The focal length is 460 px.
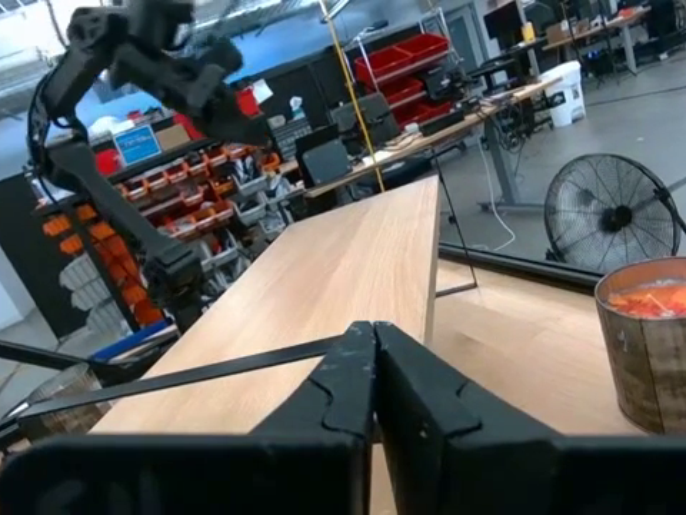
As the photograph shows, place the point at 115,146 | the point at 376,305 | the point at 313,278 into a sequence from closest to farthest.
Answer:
1. the point at 376,305
2. the point at 313,278
3. the point at 115,146

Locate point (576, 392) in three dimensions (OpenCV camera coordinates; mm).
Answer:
(180, 105, 363)

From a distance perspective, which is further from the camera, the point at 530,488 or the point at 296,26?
the point at 296,26

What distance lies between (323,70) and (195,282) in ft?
11.64

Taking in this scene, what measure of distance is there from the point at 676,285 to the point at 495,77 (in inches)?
162.56

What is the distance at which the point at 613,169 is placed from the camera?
1.81 m

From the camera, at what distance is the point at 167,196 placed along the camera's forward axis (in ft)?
8.42

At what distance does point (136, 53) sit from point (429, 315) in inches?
19.49

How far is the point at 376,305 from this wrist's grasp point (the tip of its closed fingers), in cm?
17.3

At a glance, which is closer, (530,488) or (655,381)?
(530,488)

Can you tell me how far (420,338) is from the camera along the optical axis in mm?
225

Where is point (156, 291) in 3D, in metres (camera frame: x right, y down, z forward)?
(-0.291, 0.052, 0.707)

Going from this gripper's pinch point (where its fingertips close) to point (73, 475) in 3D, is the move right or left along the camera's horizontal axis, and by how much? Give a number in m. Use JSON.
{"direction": "left", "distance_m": 0.027}

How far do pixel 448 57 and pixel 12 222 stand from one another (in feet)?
12.73

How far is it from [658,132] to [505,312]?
3.97 meters

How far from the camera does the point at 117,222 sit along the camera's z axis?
710 millimetres

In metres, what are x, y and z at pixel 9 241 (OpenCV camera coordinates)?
(-2.793, -0.138, 3.731)

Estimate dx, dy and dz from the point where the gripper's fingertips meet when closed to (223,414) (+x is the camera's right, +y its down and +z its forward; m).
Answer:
(-0.066, 0.058, 0.119)

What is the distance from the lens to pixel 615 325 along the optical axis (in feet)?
0.94

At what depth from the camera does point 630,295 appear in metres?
0.33

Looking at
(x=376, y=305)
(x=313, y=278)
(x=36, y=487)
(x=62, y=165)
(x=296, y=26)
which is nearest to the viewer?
(x=36, y=487)

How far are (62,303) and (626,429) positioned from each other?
4447 mm

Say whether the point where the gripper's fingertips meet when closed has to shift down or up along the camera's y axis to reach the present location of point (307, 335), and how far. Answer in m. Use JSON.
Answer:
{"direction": "down", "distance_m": 0.027}

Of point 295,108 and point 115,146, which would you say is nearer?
point 115,146

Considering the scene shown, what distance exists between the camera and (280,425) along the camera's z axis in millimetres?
61

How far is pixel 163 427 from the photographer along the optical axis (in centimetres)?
23.9

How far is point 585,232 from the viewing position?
1783 mm
